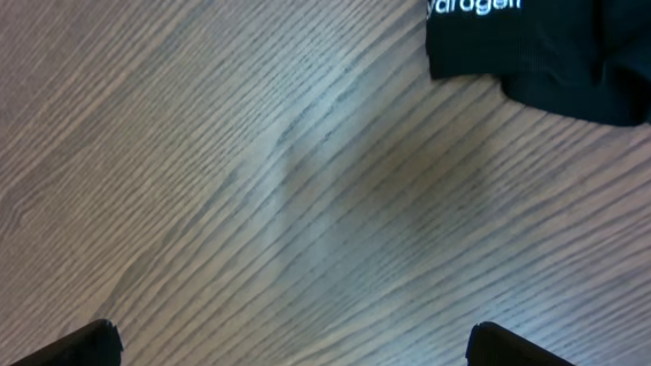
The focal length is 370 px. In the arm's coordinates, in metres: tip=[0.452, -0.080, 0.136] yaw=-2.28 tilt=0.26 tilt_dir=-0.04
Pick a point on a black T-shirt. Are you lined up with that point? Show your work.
Black T-shirt: pixel (536, 46)
Going straight down, the gripper lands at: (331, 211)
Offset right in the image ≈ 0.098 m
Offset up in the image ≈ 0.090 m
Image right, in the arm's axes = (cos(yaw), sin(yaw)) = (cos(-2.28), sin(-2.28)) = (-0.651, -0.759)
Image up, in the arm's axes = (-sin(yaw), cos(yaw)) = (0.759, -0.651)
Move = offset right × image right + offset up × image up = 0.098 × (-0.651, -0.759) + 0.090 × (0.759, -0.651) = (0.005, -0.133) m
New position = tip + move = (0.452, -0.080) + (0.005, -0.133) = (0.457, -0.213) m
Length of the move = √(0.005² + (-0.133)²) = 0.133 m
Lined up (within 0.02 m)? 0.133 ≥ 0.02, so no
